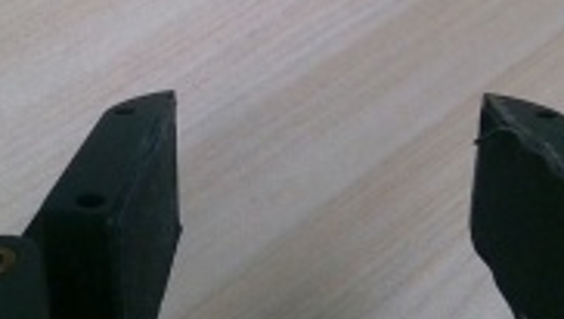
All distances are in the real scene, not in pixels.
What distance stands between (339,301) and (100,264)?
0.258ft

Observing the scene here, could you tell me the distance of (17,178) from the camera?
5.68 inches

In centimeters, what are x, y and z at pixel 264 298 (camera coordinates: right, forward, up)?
(-0.4, 14.1, -2.9)

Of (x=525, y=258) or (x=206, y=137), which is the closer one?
(x=525, y=258)

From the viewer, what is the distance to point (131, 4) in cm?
16.3

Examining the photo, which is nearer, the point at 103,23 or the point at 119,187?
the point at 119,187

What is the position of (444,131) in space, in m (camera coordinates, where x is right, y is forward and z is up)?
(0.039, 0.160, 0.007)

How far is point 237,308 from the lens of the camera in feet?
0.459

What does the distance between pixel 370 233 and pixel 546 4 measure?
0.083m

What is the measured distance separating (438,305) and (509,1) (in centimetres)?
8.4

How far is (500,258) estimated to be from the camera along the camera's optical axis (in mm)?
96

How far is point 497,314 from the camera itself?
0.478 ft

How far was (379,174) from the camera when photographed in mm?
154

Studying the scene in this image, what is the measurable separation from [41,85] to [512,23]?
119 mm

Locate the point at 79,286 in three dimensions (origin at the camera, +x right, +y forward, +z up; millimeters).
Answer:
(-22, 74, -14)

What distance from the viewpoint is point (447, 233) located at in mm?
151

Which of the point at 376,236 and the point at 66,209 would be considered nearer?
the point at 66,209

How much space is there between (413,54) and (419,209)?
0.040m

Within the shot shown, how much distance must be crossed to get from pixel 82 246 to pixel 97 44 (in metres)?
0.096

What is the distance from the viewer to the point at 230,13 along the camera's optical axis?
16.6cm

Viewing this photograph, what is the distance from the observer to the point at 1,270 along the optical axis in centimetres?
6.8
